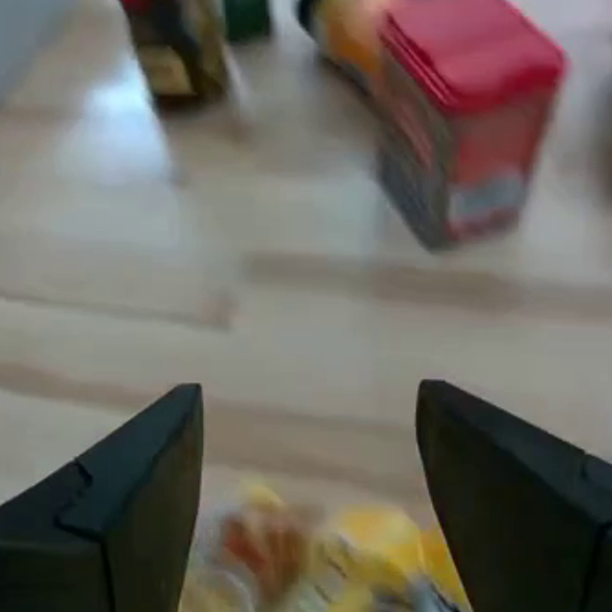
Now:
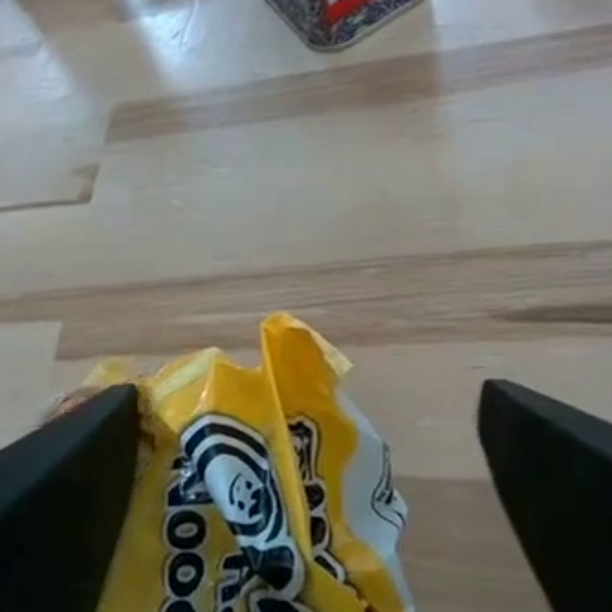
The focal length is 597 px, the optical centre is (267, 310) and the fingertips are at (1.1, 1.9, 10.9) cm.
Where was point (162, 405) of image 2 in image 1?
[377, 553]
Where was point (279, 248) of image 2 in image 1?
[387, 409]
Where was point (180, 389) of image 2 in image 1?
[396, 546]
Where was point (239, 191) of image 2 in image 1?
[354, 352]
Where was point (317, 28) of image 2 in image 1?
[432, 231]
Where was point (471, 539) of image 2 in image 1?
out of view
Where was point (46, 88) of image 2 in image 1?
[189, 219]
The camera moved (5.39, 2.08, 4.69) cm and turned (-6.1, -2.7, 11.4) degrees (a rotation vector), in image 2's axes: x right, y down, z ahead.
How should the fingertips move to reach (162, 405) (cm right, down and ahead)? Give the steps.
In image 1: (377, 553)
Lens distortion: small
Corrected for the turn = (377, 553) rotated by (6.1, 2.7, -11.4) degrees = (441, 456)
Shift in x = 441 − 162 = 279 px
Pixels from centre = 441 − 267 = 174 px
Depth = (focal length × move right − pixels from centre × move ahead) ÷ shift = (597 × 5.39 − 174 × 4.69) ÷ 279 = (3217.83 − 816.06) ÷ 279 = 2401.77 ÷ 279 = 8.6 cm
Right of the camera = (x − centre x) × depth ÷ focal length = (162 − 267) × 8.6 ÷ 597 = -1.5 cm
Down from the camera = (y − centre y) × depth ÷ focal length = (405 − 310) × 8.6 ÷ 597 = 1.4 cm
From the fingertips = (right, down, depth) − fingertips = (-1.5, 1.4, 8.6) − (1.1, 1.9, 10.9) = (-2.6, -0.5, -2.3) cm
Is that point where the fingertips would close? maybe
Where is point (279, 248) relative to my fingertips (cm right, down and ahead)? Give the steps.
In image 1: (387, 409)
Lens distortion: small
Corrected for the turn = (387, 409) rotated by (6.1, 2.7, -11.4) degrees = (426, 317)
Shift in x = 426 − 279 = 147 px
Pixels from centre = 426 − 267 = 159 px
Depth = (focal length × move right − pixels from centre × move ahead) ÷ shift = (597 × 5.39 − 159 × 4.69) ÷ 147 = (3217.83 − 745.71) ÷ 147 = 2472.12 ÷ 147 = 16.8 cm
Right of the camera = (x − centre x) × depth ÷ focal length = (279 − 267) × 16.8 ÷ 597 = 0.3 cm
Down from the camera = (y − centre y) × depth ÷ focal length = (248 − 310) × 16.8 ÷ 597 = -1.7 cm
From the fingertips = (right, down, depth) − fingertips = (0.3, -1.7, 16.8) − (1.1, 1.9, 10.9) = (-0.8, -3.6, 5.9) cm
Is that point where the fingertips would close? no
